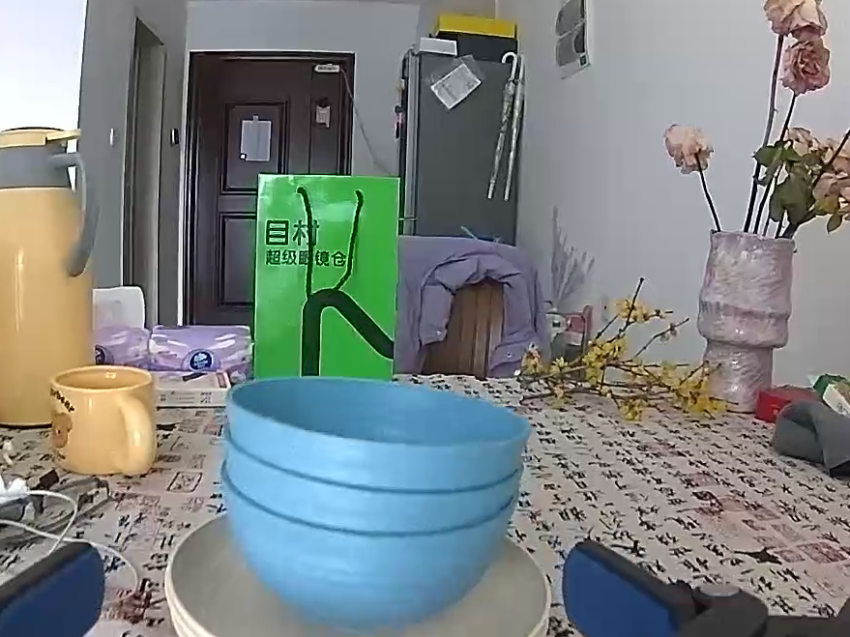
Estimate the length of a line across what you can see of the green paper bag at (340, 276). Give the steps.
Real size ≈ 17.1 cm
Edge pixels: (255, 275), (397, 278)
Size in the image = √((397 − 255)² + (278 − 275)²) = 142 px
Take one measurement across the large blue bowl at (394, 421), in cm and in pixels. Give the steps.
Real size ≈ 13.1 cm
Edge pixels: (227, 423), (523, 445)
Size in the image = √((523 − 227)² + (445 − 423)²) = 297 px
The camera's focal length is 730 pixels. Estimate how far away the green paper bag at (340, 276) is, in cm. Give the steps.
Depth = focal length × real size ÷ size in the image = 730 × 17.1 ÷ 142 = 87.9 cm
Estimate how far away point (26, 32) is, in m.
2.721
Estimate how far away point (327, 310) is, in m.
0.879
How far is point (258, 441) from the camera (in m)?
0.306
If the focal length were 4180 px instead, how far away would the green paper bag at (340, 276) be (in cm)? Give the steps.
Depth = focal length × real size ÷ size in the image = 4180 × 17.1 ÷ 142 = 503.4 cm
